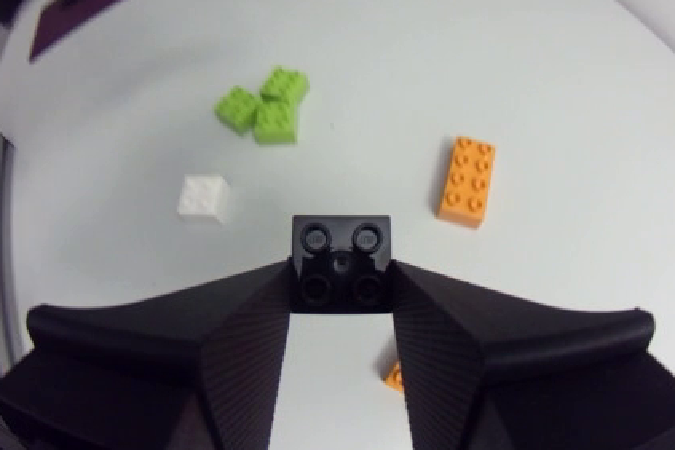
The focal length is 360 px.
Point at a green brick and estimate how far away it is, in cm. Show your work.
Location: (284, 88)
Opposite edges: (266, 81), (306, 91)
Size in pixels = sqrt((306 - 266)**2 + (91 - 81)**2) = 41 px
True size ~ 3.6 cm
Depth = focal length * true size / size in pixels = 360 * 3.6 / 41 = 31.6 cm
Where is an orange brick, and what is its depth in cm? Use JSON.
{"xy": [468, 177], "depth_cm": 24.7}
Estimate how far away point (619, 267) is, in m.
0.222
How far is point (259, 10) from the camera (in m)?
0.390
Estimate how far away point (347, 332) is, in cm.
21.8
